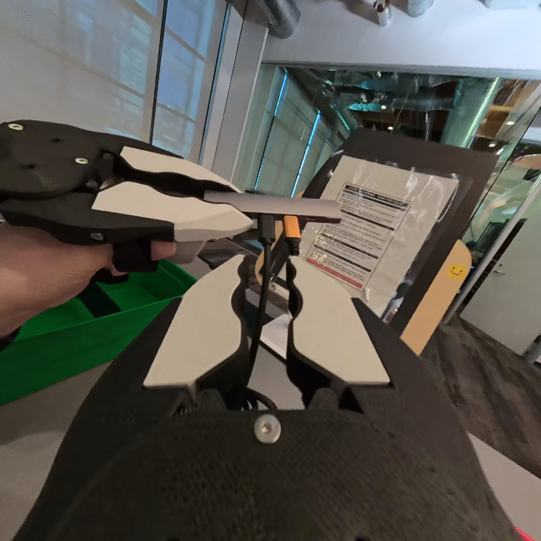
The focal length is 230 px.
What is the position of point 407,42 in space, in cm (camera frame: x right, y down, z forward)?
(127.3, -211.5, 210.8)

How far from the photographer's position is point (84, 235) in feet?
0.376

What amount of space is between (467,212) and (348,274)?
0.203 metres

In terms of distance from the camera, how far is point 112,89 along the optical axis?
2199 millimetres

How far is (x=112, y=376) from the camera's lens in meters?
0.065

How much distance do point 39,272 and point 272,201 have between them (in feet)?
0.504

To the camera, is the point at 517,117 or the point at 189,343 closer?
the point at 189,343

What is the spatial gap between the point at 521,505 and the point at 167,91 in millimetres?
3629

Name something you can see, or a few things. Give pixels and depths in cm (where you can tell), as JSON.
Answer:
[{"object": "printed sheet", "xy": [372, 228], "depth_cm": 41.6}, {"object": "green bin", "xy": [73, 322]}]

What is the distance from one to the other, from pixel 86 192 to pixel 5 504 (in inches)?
11.64

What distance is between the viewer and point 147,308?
0.349 metres

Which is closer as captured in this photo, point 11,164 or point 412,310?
point 11,164

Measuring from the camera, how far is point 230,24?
8.899 ft

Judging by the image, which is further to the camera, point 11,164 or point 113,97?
point 113,97

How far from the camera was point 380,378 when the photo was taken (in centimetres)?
6.4

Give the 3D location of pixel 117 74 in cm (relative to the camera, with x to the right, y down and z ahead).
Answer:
(-147.3, -188.8, 218.4)

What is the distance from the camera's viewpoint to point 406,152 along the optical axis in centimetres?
46.2

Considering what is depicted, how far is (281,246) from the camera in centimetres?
48.5
